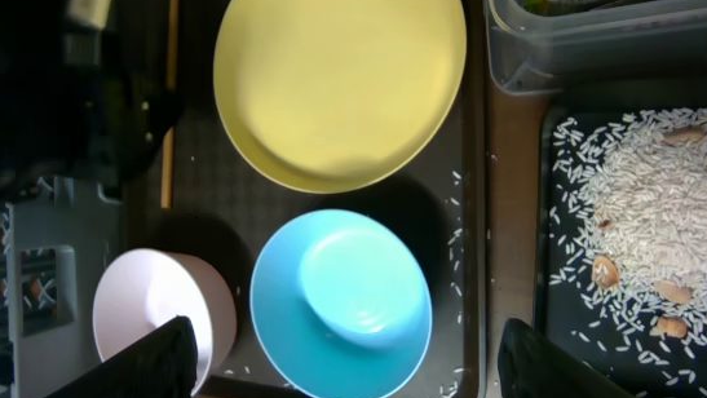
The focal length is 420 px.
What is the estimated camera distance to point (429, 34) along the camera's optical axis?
27.7 centimetres

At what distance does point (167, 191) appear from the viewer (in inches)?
13.99

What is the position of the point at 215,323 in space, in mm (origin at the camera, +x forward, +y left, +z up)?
(294, 98, -89)

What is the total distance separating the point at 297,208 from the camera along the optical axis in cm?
31.5

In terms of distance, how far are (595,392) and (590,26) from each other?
15.0 cm

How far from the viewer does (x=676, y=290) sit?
0.233m

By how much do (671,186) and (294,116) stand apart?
0.239 metres

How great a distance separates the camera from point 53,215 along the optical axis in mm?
312

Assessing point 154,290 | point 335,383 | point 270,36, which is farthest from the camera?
point 154,290

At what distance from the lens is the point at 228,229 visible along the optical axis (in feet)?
1.105

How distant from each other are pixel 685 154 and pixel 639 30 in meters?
0.092

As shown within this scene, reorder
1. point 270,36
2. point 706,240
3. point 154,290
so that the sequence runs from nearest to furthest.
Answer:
1. point 706,240
2. point 270,36
3. point 154,290

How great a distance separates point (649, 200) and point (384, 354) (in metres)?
0.182

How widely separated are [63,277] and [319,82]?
0.250m

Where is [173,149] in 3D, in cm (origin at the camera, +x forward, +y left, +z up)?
(35.5, 15.4, 4.3)

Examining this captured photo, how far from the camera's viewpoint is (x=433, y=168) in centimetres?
27.9

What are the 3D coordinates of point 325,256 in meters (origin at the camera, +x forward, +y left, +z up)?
(0.302, 0.021, -0.041)

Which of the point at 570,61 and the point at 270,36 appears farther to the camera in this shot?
the point at 270,36

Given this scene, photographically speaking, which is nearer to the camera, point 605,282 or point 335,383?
point 605,282

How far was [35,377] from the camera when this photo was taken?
296mm

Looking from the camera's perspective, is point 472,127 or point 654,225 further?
point 472,127

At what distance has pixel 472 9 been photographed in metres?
0.267

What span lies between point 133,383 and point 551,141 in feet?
0.828
